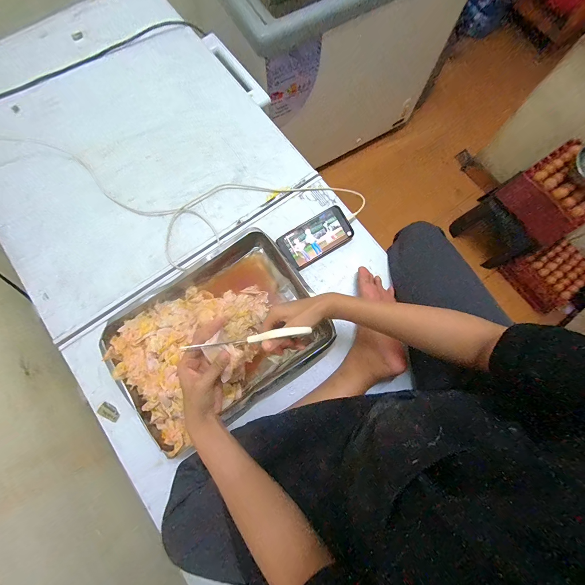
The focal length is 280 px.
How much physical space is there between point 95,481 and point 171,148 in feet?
2.443

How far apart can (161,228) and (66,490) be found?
52.5 cm

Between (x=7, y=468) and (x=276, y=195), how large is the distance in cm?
67.8

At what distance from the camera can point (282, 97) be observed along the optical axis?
1.064 m

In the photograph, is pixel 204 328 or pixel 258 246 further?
pixel 258 246

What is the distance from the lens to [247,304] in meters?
0.577

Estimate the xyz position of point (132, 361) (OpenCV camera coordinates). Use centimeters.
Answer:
(-29.2, 12.7, 51.9)

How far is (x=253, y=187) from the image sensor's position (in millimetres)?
662

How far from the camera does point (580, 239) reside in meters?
0.721

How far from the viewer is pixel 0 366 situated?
0.538m

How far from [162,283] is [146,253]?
3.96 inches

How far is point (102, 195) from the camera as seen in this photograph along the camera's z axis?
659 millimetres

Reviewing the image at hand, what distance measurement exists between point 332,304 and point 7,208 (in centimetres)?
75.2

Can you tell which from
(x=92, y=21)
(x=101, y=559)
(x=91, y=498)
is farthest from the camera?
(x=92, y=21)

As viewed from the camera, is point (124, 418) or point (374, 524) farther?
point (124, 418)

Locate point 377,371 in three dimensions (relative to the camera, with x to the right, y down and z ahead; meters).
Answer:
(0.149, 0.139, 0.497)

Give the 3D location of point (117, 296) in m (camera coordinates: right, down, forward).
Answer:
(-0.380, 0.009, 0.617)

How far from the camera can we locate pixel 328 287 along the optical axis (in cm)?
60.9

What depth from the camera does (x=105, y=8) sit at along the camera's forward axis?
79.2cm

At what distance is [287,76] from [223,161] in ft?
1.857

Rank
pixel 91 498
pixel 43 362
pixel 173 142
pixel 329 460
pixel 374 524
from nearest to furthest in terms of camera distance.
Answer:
pixel 374 524
pixel 329 460
pixel 91 498
pixel 43 362
pixel 173 142

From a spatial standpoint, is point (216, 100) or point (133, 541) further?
point (216, 100)

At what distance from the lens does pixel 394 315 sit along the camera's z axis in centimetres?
42.2
